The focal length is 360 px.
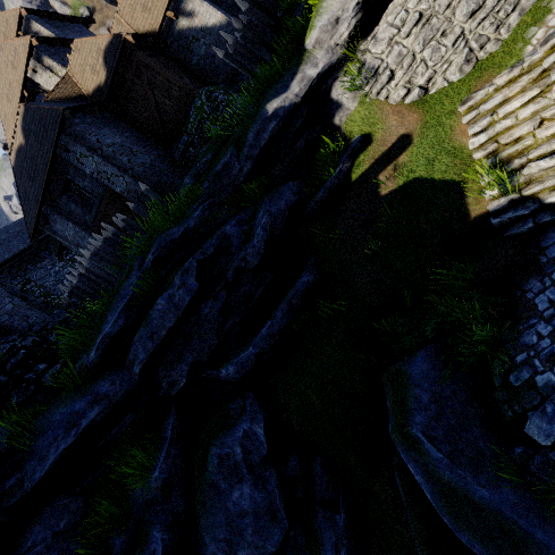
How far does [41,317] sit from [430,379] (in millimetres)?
10833

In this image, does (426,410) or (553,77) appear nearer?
(426,410)

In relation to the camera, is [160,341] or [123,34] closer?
[160,341]

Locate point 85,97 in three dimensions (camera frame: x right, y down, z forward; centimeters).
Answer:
(-933, -870, 1676)

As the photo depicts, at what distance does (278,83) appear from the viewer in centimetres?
1021

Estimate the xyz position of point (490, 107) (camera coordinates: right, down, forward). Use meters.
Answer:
(4.70, -3.80, 8.59)

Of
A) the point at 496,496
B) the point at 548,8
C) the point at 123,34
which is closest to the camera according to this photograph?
the point at 496,496

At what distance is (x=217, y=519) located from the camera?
6887mm

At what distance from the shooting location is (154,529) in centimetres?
690

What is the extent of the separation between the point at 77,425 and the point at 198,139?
13.0 m

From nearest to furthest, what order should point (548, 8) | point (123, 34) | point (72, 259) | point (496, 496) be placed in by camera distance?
point (496, 496), point (548, 8), point (123, 34), point (72, 259)

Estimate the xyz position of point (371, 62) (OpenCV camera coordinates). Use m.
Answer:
(2.42, -5.68, 9.89)

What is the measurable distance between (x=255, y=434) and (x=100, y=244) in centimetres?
825

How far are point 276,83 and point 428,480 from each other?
396 inches

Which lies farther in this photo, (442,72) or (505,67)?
(442,72)

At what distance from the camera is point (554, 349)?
603 centimetres

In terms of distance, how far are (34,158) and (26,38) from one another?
7964 mm

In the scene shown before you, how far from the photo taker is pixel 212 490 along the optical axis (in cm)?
696

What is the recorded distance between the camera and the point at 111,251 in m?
11.9

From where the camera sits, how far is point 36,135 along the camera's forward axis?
49.7 ft

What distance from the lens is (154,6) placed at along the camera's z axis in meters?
17.0

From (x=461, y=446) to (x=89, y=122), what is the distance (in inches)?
675

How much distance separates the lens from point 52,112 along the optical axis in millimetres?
14098
